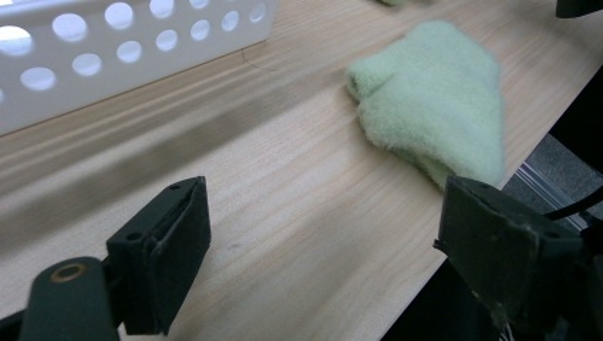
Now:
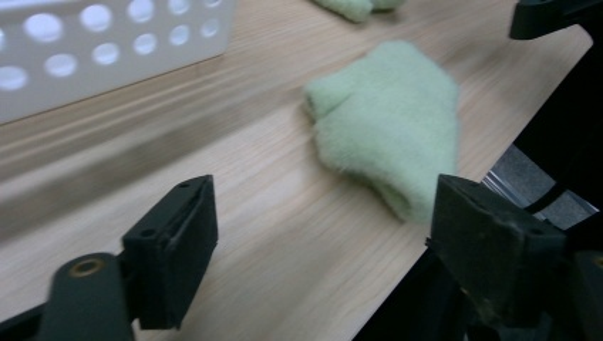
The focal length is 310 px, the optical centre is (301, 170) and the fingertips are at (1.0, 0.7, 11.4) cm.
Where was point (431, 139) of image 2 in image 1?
[476, 116]
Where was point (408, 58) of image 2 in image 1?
[448, 38]
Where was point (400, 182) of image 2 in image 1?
[449, 156]
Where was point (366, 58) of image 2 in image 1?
[405, 39]
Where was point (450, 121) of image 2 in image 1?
[493, 98]
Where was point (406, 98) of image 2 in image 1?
[448, 77]
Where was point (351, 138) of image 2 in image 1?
[398, 115]
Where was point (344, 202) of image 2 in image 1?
[390, 179]
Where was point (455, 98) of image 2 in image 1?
[498, 76]
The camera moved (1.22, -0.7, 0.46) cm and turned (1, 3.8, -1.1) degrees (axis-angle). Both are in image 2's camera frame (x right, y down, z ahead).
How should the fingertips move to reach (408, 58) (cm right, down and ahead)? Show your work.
In image 1: (448, 38)
Lens distortion: small
With the camera's turn undone = (448, 38) rotated by (-1, -3.8, 1.1) degrees = (425, 51)
Disparity in x = 425 − 408 = 17 px
Pixels from centre = 425 − 301 = 124 px
Depth = (focal length × move right − pixels from centre × move ahead) / disparity = (310 × 1.22 − 124 × 0.46) / 17 = (378.2 − 57.04) / 17 = 321.16 / 17 = 18.9 cm
Right of the camera = (x − centre x) × depth / focal length = (408 − 301) × 18.9 / 310 = 6.5 cm
Down from the camera = (y − centre y) × depth / focal length = (58 − 170) × 18.9 / 310 = -6.8 cm
Offset = (right, down, depth) − fingertips = (6.5, -6.8, 18.9) − (1.0, 0.7, 11.4) = (5.5, -7.5, 7.5) cm
Would closing now pinch that exact spot? no
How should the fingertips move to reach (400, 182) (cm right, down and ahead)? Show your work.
In image 1: (449, 156)
Lens distortion: small
With the camera's turn undone = (449, 156) rotated by (-1, -3.8, 1.1) degrees = (425, 164)
Disparity in x = 425 − 400 = 25 px
Pixels from centre = 425 − 301 = 124 px
Depth = (focal length × move right − pixels from centre × move ahead) / disparity = (310 × 1.22 − 124 × 0.46) / 25 = (378.2 − 57.04) / 25 = 321.16 / 25 = 12.8 cm
Right of the camera = (x − centre x) × depth / focal length = (400 − 301) × 12.8 / 310 = 4.1 cm
Down from the camera = (y − centre y) × depth / focal length = (182 − 170) × 12.8 / 310 = 0.5 cm
Offset = (right, down, depth) − fingertips = (4.1, 0.5, 12.8) − (1.0, 0.7, 11.4) = (3.1, -0.2, 1.4) cm
Would closing now pinch that exact spot? maybe
